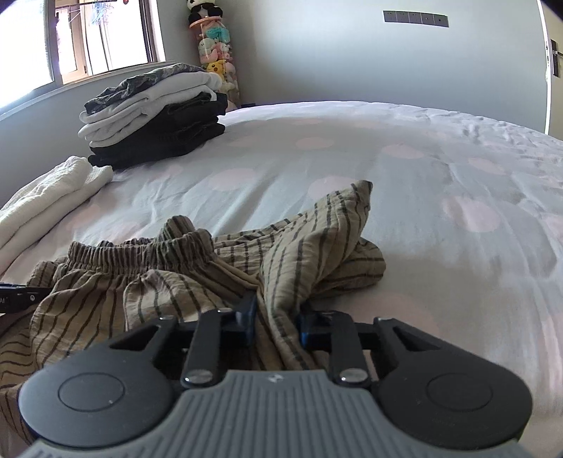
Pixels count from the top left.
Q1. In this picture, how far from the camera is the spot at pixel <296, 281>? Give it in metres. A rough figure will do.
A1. Approx. 0.11 metres.

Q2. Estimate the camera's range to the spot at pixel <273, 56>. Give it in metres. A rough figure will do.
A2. Approx. 1.61 metres.

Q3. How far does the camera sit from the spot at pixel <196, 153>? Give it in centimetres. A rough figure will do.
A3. Approx. 50 centimetres.

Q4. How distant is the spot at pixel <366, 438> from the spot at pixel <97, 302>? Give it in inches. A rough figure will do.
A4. Approx. 7 inches.

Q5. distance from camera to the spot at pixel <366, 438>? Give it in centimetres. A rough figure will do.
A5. Approx. 4 centimetres.

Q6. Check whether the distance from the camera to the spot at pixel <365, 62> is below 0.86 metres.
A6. No.

